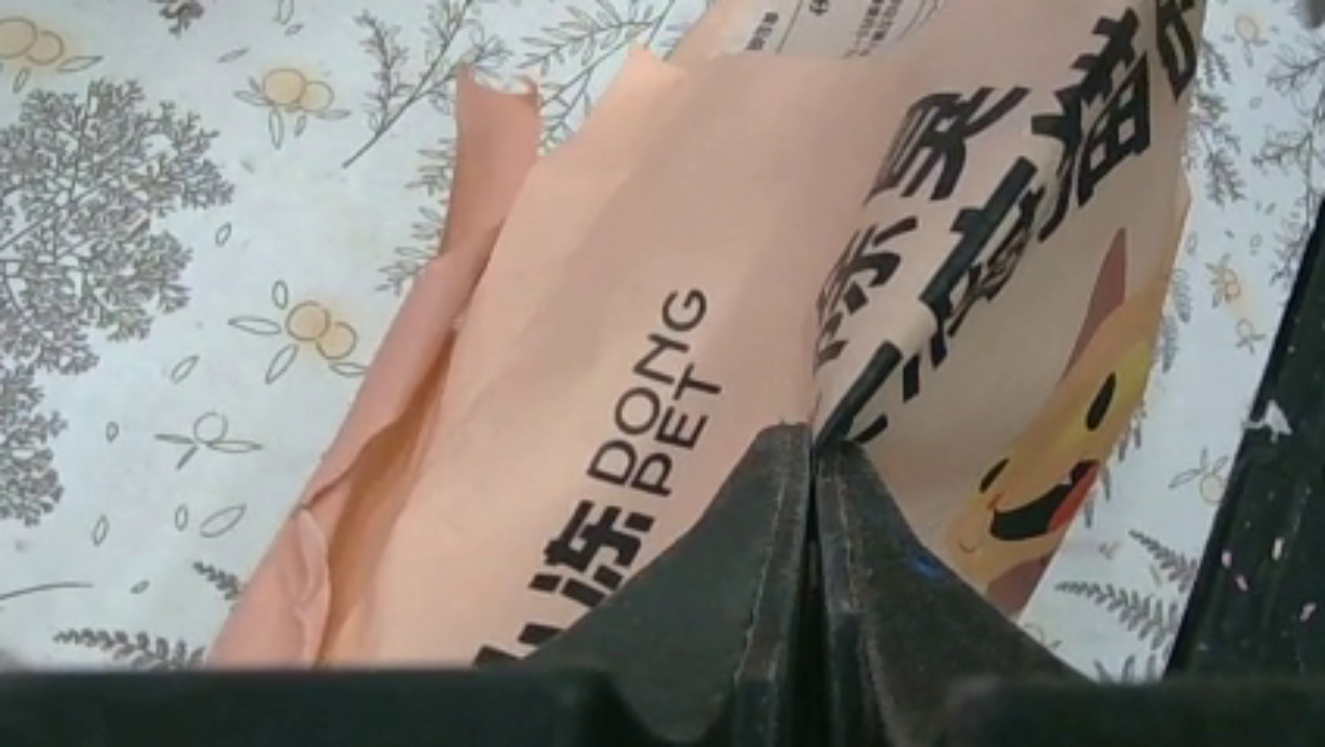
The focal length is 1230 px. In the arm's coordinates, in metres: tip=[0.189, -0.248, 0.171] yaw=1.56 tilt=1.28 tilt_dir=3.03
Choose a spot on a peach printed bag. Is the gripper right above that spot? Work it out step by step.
Peach printed bag: pixel (882, 214)
Spot straight below the gripper: (611, 629)
Offset right in the image ≈ 0.008 m
Offset up in the image ≈ 0.033 m
Image right, in the arm's axes = (cos(yaw), sin(yaw)) = (cos(1.56), sin(1.56)) = (0.011, 1.000)
Image up, in the arm's axes = (-sin(yaw), cos(yaw)) = (-1.000, 0.011)
Move = offset right × image right + offset up × image up = 0.008 × (0.011, 1.000) + 0.033 × (-1.000, 0.011) = (-0.033, 0.008) m
Target = tip + move = (0.189, -0.248) + (-0.033, 0.008) = (0.156, -0.240) m
Length of the move = √((-0.033)² + 0.008²) = 0.034 m
Lined up (within 0.02 m)? 0.034 ≥ 0.02, so no
